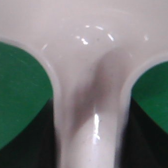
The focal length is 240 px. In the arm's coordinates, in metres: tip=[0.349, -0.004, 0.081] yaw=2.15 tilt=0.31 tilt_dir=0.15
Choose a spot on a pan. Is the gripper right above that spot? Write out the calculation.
Pan: at (96, 4)
Going straight down, the gripper lands at: (89, 112)
Error right in the image ≈ -0.002 m
Error up in the image ≈ 0.045 m
Image right, in the arm's axes = (cos(yaw), sin(yaw)) = (cos(2.15), sin(2.15)) = (-0.547, 0.837)
Image up, in the arm's axes = (-sin(yaw), cos(yaw)) = (-0.837, -0.547)
Move = error right · image right + error up · image up = -0.002 · (-0.547, 0.837) + 0.045 · (-0.837, -0.547) = (-0.037, -0.026) m
Goal = tip + move = (0.349, -0.004) + (-0.037, -0.026) = (0.312, -0.030) m
Length of the move = √((-0.037)² + (-0.026)²) = 0.045 m
Lined up (within 0.02 m)? 0.045 ≥ 0.02, so no
